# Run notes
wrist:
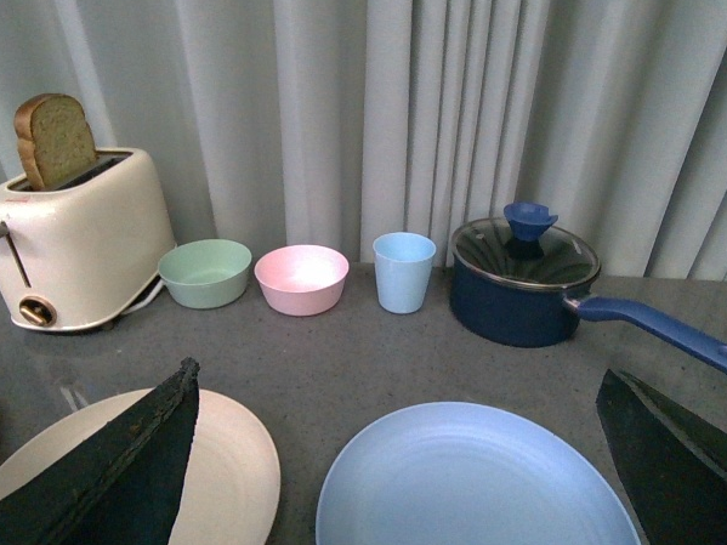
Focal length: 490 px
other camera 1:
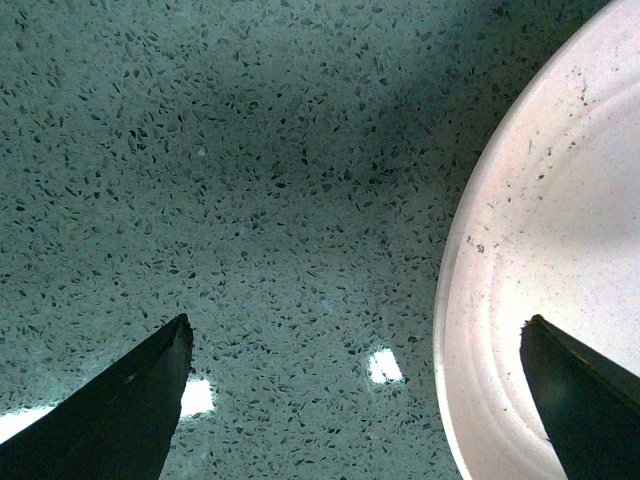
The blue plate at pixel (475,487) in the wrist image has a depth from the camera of 38.5 cm.
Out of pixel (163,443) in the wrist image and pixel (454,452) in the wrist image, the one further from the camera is pixel (454,452) in the wrist image.
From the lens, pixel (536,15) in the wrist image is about 52.5 cm away.
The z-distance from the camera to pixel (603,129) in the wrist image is 60.5 cm.
